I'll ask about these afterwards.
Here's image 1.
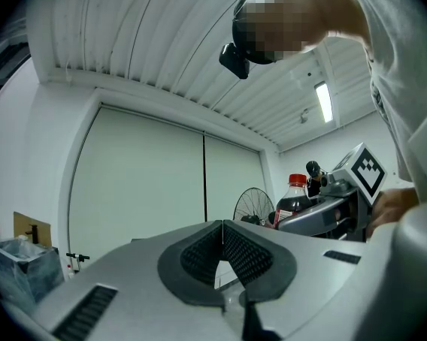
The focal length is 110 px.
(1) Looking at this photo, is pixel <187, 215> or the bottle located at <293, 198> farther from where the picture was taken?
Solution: pixel <187, 215>
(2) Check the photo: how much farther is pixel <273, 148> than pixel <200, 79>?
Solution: 5.7 feet
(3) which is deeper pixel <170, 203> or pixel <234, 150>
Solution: pixel <234, 150>
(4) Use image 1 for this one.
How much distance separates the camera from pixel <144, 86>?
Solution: 4.2 feet
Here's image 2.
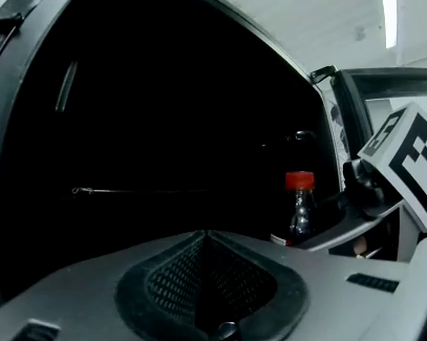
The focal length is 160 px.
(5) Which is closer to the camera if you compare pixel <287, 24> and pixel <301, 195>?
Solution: pixel <301, 195>
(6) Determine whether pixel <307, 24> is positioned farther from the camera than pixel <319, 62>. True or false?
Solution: false
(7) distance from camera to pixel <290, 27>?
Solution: 5.2 feet
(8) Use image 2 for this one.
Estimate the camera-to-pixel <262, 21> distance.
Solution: 5.0 feet
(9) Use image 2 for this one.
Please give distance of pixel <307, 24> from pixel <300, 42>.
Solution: 1.1 feet
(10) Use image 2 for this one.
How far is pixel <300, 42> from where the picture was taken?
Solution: 5.9 feet
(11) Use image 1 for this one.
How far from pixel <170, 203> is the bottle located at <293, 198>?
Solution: 4.9 feet
